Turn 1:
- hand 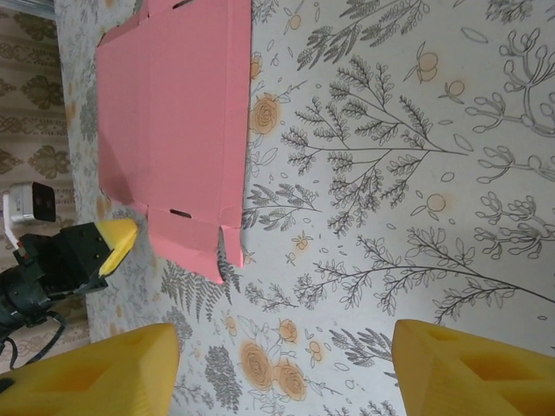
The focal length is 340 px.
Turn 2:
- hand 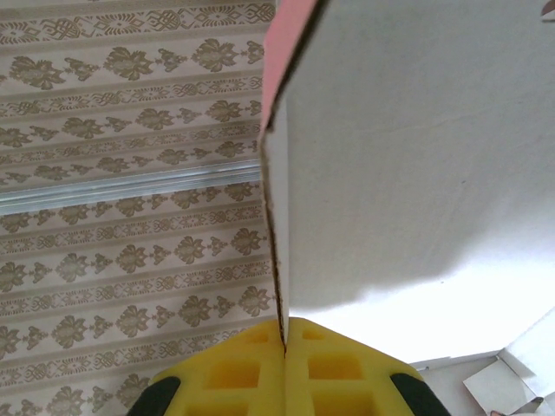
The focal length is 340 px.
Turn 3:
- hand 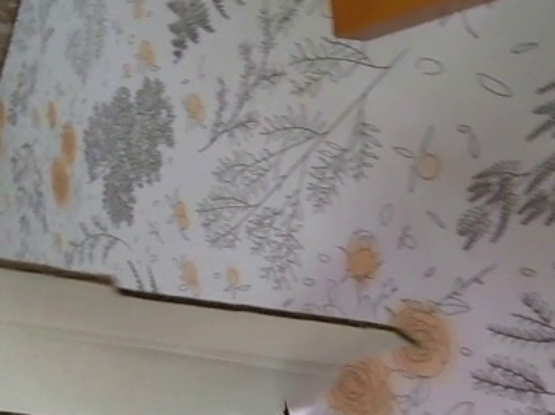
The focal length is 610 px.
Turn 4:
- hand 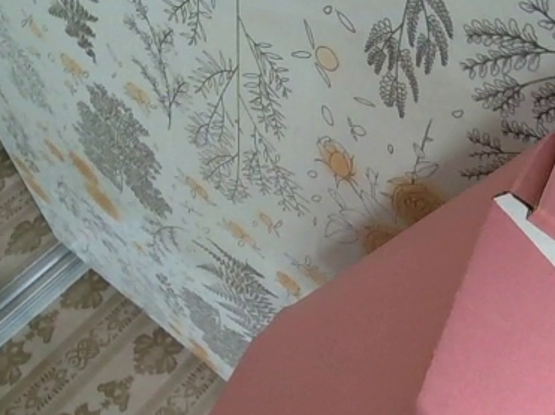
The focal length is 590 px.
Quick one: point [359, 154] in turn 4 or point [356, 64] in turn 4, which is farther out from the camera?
point [359, 154] in turn 4
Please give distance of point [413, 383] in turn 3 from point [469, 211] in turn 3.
7.1 centimetres
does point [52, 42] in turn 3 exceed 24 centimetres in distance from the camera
yes
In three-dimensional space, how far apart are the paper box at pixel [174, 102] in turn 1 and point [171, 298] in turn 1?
21.2 centimetres
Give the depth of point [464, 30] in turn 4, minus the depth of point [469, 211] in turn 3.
-5.8 centimetres
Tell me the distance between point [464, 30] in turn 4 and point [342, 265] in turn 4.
15.8 centimetres
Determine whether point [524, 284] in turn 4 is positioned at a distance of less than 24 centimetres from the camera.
yes
